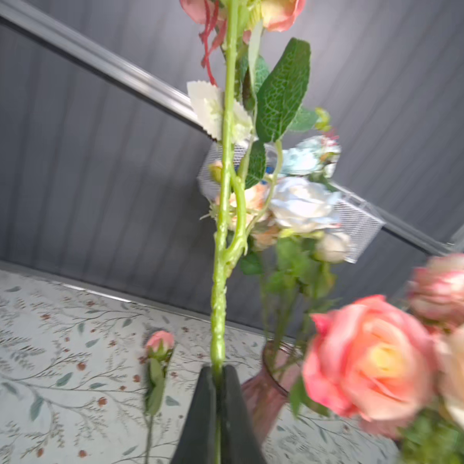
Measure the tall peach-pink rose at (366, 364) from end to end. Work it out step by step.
Actual span ≈ 8.1 cm
Edges: (337, 414), (398, 309)
Apparent span = √((398 − 337)² + (414 − 309)²) = 121 px
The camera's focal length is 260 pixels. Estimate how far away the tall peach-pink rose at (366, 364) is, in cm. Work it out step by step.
Depth = focal length × actual span / apparent span = 260 × 8.1 / 121 = 17.4 cm
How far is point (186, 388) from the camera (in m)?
0.551
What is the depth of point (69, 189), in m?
0.556
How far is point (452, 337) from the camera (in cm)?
15.9
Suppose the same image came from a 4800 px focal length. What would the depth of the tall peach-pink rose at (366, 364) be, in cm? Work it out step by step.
Depth = focal length × actual span / apparent span = 4800 × 8.1 / 121 = 321.3 cm
